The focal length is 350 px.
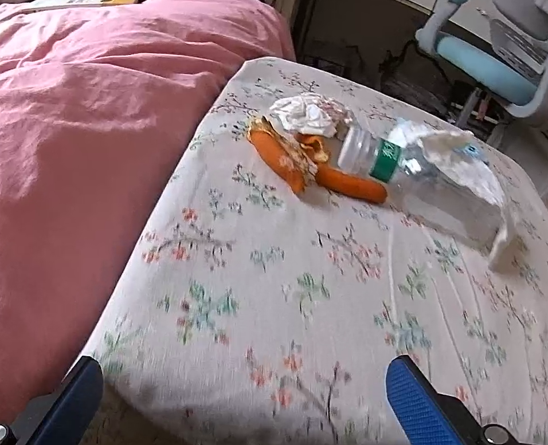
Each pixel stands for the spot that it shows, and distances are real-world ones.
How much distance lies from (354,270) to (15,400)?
22.4 centimetres

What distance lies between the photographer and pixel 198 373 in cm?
15.4

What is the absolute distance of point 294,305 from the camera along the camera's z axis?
0.198 meters

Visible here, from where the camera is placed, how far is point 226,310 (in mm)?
182

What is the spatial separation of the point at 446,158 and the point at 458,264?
9.1cm

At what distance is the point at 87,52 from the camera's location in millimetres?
306

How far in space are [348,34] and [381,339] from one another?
162.0 cm

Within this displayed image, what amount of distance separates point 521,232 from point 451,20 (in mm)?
908

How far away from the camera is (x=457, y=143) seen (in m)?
0.295

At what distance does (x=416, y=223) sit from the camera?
298 mm

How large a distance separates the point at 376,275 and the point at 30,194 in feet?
0.772

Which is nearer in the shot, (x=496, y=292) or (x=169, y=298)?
(x=169, y=298)

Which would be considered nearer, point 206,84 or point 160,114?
point 160,114

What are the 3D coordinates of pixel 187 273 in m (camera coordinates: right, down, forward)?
(-0.048, 0.028, 0.192)

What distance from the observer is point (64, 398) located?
0.234 ft

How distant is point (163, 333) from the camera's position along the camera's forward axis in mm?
161

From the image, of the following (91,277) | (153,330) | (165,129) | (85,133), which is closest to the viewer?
(153,330)

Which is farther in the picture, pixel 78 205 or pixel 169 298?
pixel 78 205

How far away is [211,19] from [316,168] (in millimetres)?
352

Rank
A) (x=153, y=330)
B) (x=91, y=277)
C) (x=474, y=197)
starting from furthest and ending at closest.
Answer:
1. (x=474, y=197)
2. (x=91, y=277)
3. (x=153, y=330)

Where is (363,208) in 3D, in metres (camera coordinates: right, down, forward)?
(0.075, -0.012, 0.289)

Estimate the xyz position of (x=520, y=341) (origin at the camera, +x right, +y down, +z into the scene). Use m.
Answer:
(0.208, 0.090, 0.227)

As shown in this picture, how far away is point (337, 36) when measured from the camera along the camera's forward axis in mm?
1481
